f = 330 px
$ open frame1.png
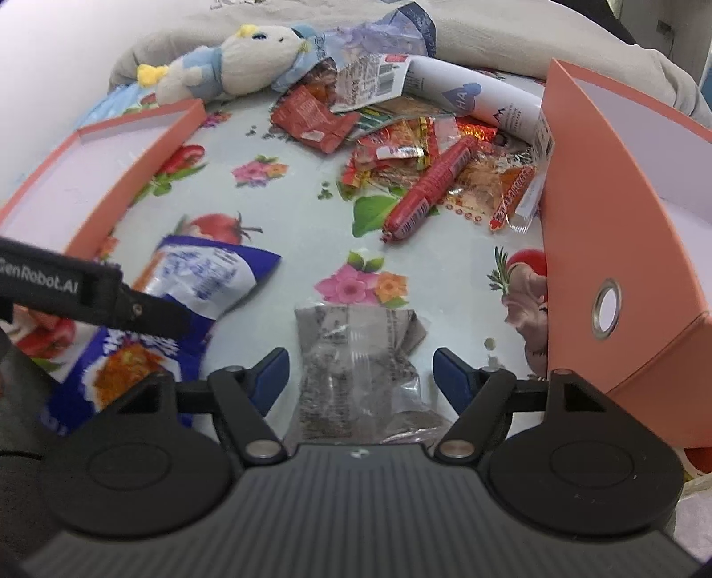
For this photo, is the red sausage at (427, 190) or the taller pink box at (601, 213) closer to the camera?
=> The taller pink box
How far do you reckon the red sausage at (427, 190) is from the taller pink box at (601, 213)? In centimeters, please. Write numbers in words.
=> Thirteen centimetres
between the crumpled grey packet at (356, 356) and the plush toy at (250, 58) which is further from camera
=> The plush toy
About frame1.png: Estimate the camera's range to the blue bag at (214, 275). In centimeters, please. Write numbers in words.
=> Nineteen centimetres
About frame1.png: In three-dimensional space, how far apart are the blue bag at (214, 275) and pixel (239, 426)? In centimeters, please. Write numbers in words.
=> Fifteen centimetres
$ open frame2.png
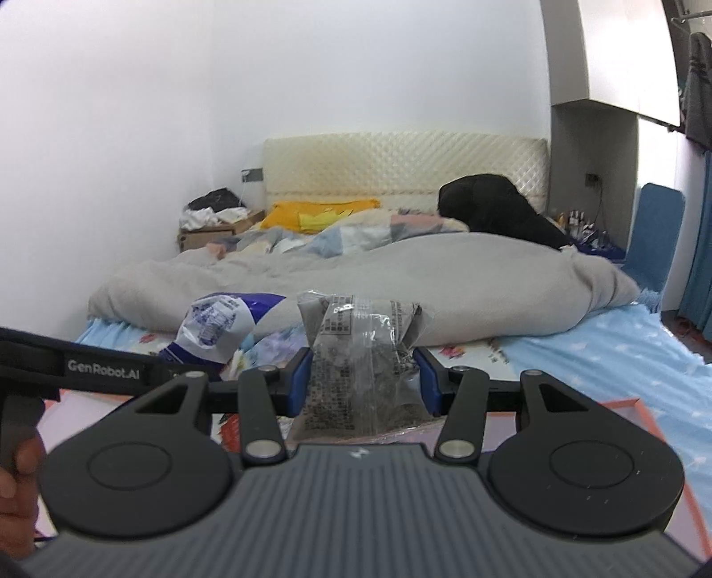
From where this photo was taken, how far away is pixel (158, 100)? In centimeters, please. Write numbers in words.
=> One hundred forty-three centimetres
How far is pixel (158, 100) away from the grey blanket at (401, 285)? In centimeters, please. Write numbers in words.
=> One hundred seventy-three centimetres
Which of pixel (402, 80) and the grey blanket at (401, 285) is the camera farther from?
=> Pixel (402, 80)
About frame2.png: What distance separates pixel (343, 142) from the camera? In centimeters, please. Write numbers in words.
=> One hundred eighty-eight centimetres
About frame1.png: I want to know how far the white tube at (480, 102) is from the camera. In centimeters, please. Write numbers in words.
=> Thirty-two centimetres
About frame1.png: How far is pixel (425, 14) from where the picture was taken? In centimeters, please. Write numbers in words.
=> Thirty-seven centimetres
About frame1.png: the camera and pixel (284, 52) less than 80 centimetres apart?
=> Yes
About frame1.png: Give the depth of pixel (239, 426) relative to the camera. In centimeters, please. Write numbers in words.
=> Six centimetres
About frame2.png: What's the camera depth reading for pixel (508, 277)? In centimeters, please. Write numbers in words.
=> Seventy-nine centimetres
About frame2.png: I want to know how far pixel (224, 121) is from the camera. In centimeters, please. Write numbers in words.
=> Two hundred centimetres
